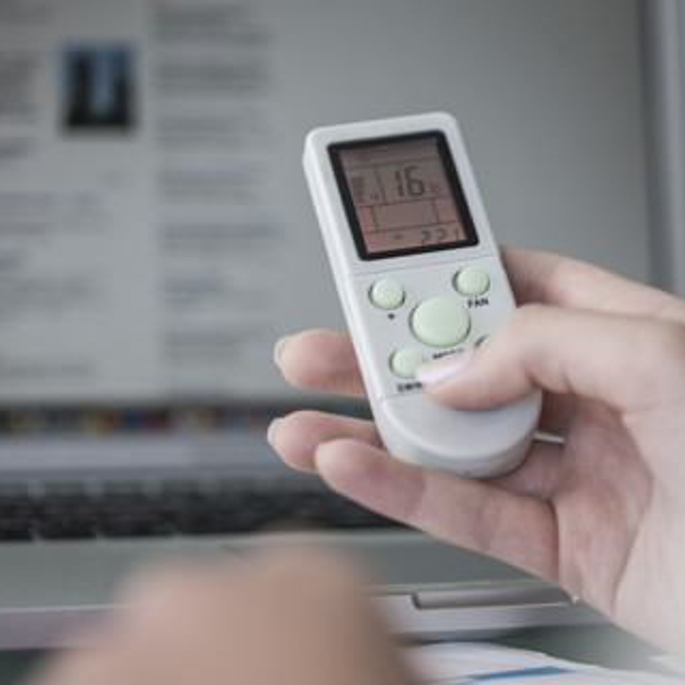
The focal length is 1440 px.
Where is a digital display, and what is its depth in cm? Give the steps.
Pixel: (403, 195)
Edges: (332, 146), (476, 242)
Apparent size = sqrt((476 - 332)^2 + (242 - 146)^2) = 173 px
True size ≈ 5.7 cm
Distance from the camera = focal length * true size / apparent size = 1440 * 5.7 / 173 = 47.4 cm
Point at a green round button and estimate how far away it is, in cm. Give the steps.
Pixel: (439, 322)
Edges: (409, 322), (467, 322)
Apparent size = 467 - 409 = 58 px
True size ≈ 1.8 cm
Distance from the camera = focal length * true size / apparent size = 1440 * 1.8 / 58 = 44.7 cm
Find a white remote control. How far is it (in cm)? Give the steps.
Pixel: (416, 281)
Edges: (373, 123), (467, 474)
Apparent size = sqrt((467 - 373)^2 + (474 - 123)^2) = 363 px
True size ≈ 11.6 cm
Distance from the camera = focal length * true size / apparent size = 1440 * 11.6 / 363 = 46.0 cm
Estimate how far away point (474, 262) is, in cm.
46.4
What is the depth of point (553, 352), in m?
0.39
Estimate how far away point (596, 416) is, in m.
0.45
